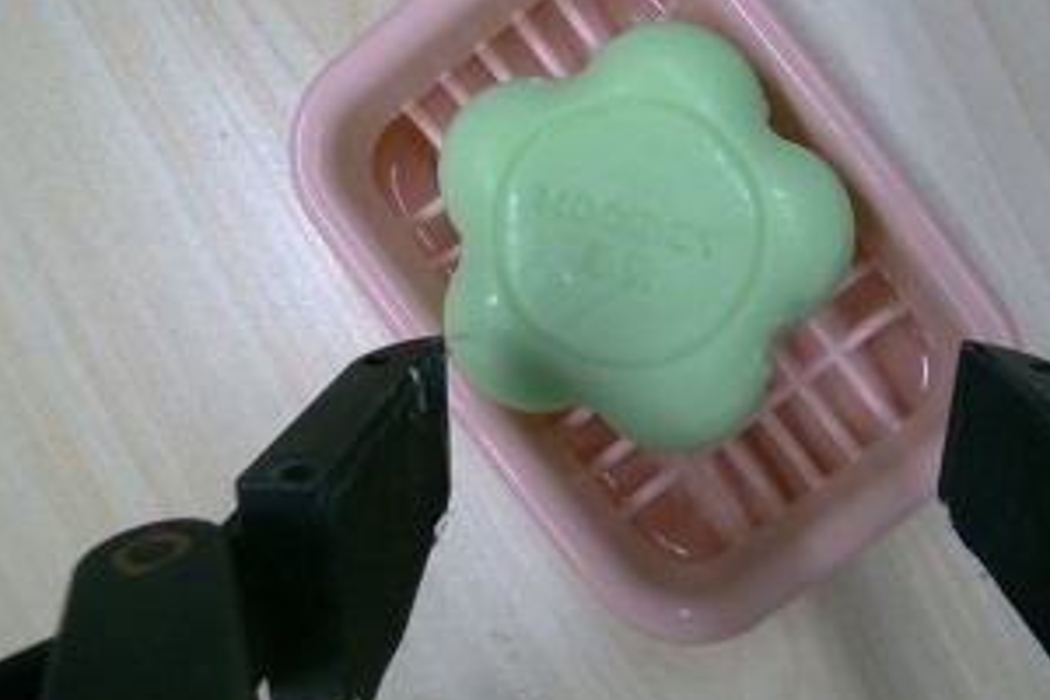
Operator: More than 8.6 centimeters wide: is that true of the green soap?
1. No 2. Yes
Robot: 1
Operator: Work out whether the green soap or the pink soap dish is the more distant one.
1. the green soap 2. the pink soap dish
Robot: 2
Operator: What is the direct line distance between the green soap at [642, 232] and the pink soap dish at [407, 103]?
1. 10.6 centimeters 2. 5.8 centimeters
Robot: 2
